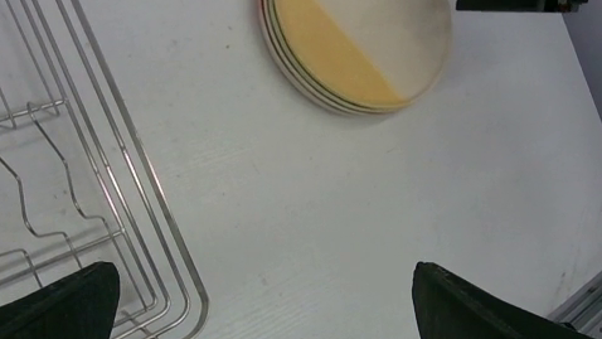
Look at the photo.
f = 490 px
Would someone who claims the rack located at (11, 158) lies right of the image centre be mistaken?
yes
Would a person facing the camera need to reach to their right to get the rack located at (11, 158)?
yes
